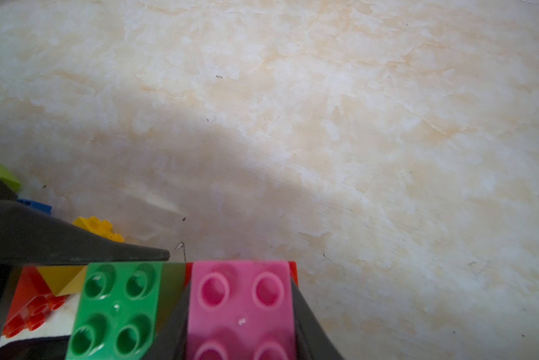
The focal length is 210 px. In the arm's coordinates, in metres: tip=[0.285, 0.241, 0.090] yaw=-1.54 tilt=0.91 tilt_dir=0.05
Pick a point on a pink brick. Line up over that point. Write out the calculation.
Pink brick: pixel (241, 320)
Spot straight below the gripper: (242, 285)
Offset right in the picture ≈ 0.001 m
Offset up in the picture ≈ -0.007 m
Picture right, in the arm's axes = (cos(yaw), sin(yaw)) = (cos(-1.54), sin(-1.54)) = (0.031, -1.000)
Picture up, in the arm's axes = (-sin(yaw), cos(yaw)) = (1.000, 0.031)
Move = offset right × picture right + offset up × picture up = 0.001 × (0.031, -1.000) + (-0.007) × (1.000, 0.031) = (-0.007, -0.001) m
New position = tip + move = (0.285, 0.241) + (-0.007, -0.001) = (0.278, 0.240) m
Length of the move = √((-0.007)² + (-0.001)²) = 0.007 m
Already lined up (within 0.02 m)? 0.007 < 0.02, so yes
